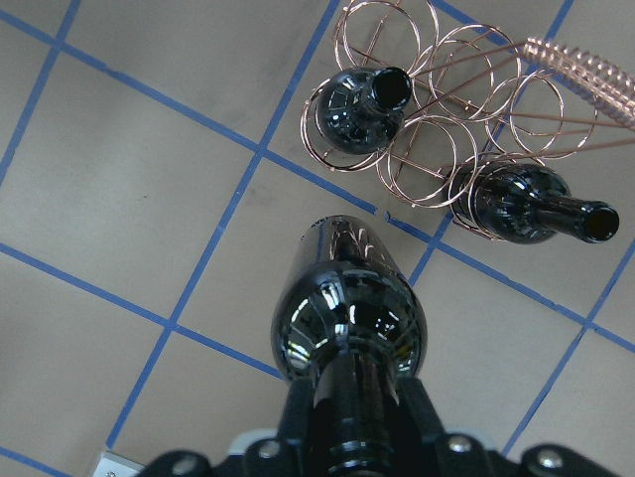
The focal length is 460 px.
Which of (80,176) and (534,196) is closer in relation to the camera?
(534,196)

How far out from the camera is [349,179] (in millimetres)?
544

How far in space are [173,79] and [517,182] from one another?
1.235 ft

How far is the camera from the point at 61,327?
21.75 inches

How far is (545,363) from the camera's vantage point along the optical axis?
607 mm

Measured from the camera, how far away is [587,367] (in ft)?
2.008

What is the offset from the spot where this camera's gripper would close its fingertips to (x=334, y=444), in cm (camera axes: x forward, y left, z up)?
(-3.8, 0.8, 0.5)

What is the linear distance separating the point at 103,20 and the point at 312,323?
46.2 cm

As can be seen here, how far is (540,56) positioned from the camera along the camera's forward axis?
225 mm

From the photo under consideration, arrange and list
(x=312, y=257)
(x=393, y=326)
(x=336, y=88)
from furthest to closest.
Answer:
(x=336, y=88) > (x=312, y=257) > (x=393, y=326)

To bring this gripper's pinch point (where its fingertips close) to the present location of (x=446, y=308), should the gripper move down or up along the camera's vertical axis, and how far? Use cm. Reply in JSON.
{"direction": "down", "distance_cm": 3.3}

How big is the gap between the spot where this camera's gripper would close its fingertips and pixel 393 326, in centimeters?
4.9

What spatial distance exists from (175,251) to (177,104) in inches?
6.67

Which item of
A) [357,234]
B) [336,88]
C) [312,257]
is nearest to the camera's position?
[312,257]

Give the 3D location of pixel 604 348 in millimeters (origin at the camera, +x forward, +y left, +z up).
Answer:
(609, -375, -150)

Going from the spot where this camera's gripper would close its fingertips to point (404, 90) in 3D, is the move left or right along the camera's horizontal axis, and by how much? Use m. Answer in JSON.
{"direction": "right", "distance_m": 0.039}

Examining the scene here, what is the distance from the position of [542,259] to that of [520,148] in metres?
0.144

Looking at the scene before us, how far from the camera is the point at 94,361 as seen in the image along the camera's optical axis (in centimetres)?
56.3

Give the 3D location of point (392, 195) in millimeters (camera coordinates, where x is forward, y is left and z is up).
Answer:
(551, -83, 48)

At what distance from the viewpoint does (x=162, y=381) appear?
1.884 feet

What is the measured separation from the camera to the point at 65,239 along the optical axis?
53.4 centimetres

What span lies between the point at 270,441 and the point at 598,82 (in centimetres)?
22.2

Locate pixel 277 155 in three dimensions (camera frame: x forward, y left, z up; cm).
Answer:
(53.4, 5.3, 9.3)

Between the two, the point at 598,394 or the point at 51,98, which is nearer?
the point at 51,98

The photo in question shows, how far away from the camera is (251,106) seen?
0.522 meters

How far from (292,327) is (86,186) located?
1.376ft

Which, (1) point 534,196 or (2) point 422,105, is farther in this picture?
(2) point 422,105
